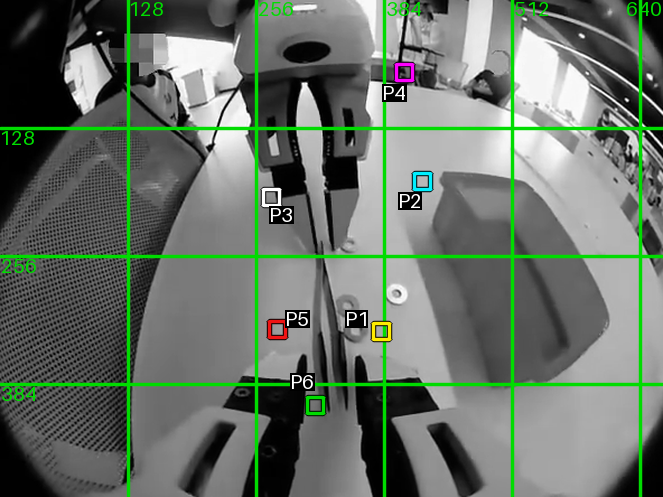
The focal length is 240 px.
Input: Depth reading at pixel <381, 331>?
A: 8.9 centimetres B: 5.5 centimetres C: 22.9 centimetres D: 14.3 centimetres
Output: D
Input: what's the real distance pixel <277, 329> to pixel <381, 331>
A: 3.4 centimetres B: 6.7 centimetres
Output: B
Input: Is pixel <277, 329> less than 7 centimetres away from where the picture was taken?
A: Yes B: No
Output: B
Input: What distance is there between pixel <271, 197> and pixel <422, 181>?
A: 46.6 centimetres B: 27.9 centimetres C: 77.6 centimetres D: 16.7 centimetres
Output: D
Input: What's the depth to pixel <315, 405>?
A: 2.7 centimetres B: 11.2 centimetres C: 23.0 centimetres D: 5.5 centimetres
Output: B
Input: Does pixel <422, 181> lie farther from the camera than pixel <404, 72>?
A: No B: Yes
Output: A
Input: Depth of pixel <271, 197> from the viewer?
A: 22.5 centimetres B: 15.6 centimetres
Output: A
